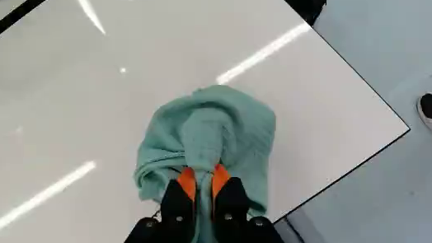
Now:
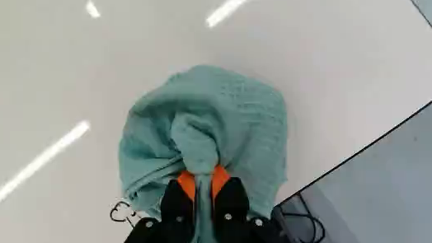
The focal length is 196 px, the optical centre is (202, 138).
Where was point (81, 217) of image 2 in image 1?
[126, 220]
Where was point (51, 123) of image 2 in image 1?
[117, 145]
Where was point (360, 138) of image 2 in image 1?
[339, 168]
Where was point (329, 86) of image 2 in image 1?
[314, 132]
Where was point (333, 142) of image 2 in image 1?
[320, 170]
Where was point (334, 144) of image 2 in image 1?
[320, 172]
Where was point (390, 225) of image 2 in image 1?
out of view
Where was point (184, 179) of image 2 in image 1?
moved
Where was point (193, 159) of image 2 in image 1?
moved
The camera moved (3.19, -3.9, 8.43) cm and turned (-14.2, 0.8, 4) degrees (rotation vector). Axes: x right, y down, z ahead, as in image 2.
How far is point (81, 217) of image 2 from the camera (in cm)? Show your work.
Match in image 1: (126, 220)
Lens distortion: small
Corrected for the turn = (126, 220) rotated by (14.2, -0.8, -4) degrees = (132, 172)
Parallax in x = 132 - 81 = 51 px
Pixels from centre = 132 - 202 = -70 px
Depth = (focal length × move right - pixels from centre × move ahead) / parallax = (196 × 3.19 - (-70) × 8.43) / 51 = (625.24 - (-590.1)) / 51 = 1215.34 / 51 = 23.8 cm
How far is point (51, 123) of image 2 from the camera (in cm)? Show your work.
Match in image 1: (117, 145)
Lens distortion: small
Corrected for the turn = (117, 145) rotated by (14.2, -0.8, -4) degrees = (111, 102)
Parallax in x = 111 - 51 = 60 px
Pixels from centre = 111 - 202 = -91 px
Depth = (focal length × move right - pixels from centre × move ahead) / parallax = (196 × 3.19 - (-91) × 8.43) / 60 = (625.24 - (-767.13)) / 60 = 1392.37 / 60 = 23.2 cm
